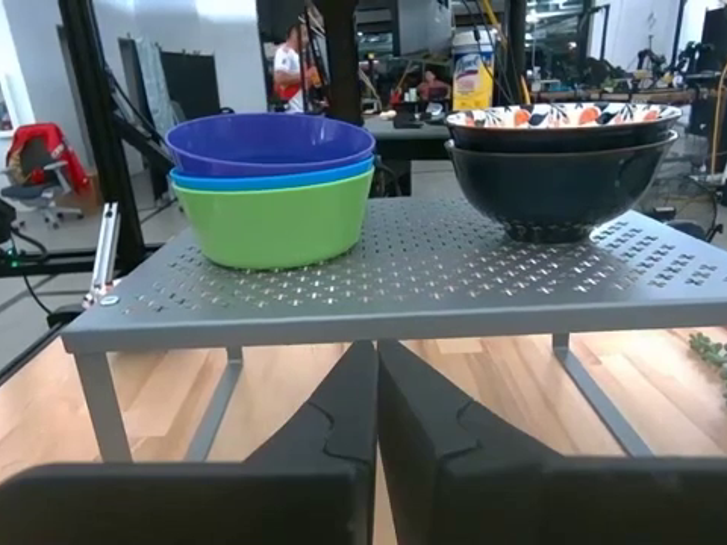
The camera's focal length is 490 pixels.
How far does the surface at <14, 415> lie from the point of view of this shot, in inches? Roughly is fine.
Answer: 16 in
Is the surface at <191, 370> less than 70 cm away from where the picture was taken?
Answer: Yes
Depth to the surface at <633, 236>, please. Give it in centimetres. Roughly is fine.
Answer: 29 cm
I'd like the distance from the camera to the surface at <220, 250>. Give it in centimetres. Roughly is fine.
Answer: 26 cm
